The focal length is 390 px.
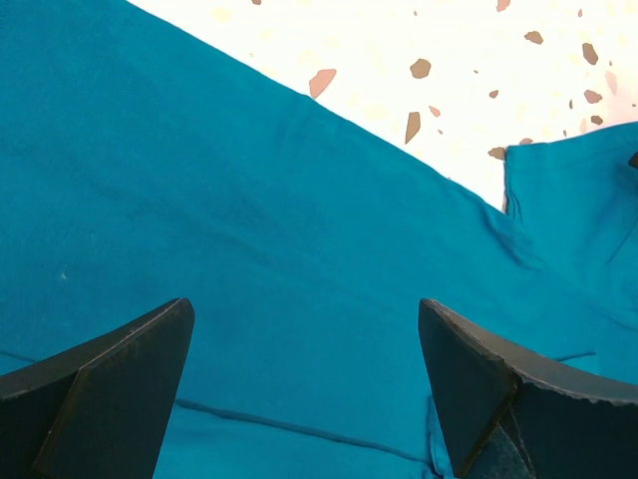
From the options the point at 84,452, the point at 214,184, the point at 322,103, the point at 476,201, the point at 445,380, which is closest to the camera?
the point at 84,452

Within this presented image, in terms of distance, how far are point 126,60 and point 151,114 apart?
0.034 metres

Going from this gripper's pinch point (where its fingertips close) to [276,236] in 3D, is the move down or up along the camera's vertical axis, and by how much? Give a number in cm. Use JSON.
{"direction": "up", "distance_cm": 2.9}

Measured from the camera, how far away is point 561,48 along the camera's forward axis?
1.082 feet

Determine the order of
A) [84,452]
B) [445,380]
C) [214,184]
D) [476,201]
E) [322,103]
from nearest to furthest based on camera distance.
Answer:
[84,452] → [445,380] → [214,184] → [322,103] → [476,201]

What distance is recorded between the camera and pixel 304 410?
25.5 centimetres

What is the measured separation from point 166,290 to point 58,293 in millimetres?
57

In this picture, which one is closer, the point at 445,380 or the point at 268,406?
the point at 445,380

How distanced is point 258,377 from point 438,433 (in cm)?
14.1

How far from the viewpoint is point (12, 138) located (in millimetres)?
209

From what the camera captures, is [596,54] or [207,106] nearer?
[207,106]

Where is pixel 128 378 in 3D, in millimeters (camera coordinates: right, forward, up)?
(-50, 98, -35)

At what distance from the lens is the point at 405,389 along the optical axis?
0.277m

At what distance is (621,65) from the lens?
1.148 feet

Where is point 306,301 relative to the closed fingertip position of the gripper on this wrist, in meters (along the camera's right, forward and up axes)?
(-0.004, 0.109, -0.015)

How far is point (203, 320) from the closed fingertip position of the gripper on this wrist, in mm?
113

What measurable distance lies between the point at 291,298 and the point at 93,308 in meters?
0.115

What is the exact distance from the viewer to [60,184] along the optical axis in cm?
21.6

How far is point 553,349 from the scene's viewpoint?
1.042 feet

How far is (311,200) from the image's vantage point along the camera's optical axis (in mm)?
260

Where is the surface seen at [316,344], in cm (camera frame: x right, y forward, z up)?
(-0.6, 25.9, -6.8)

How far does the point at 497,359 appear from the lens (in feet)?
0.284

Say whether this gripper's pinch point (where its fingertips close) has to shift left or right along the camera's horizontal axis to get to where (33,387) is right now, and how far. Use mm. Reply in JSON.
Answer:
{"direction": "left", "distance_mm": 45}

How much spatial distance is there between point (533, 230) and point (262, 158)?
224mm

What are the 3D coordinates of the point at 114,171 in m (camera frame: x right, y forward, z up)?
(-0.123, 0.224, 0.042)

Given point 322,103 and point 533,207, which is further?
point 533,207

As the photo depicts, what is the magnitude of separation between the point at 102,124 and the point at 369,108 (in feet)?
0.561
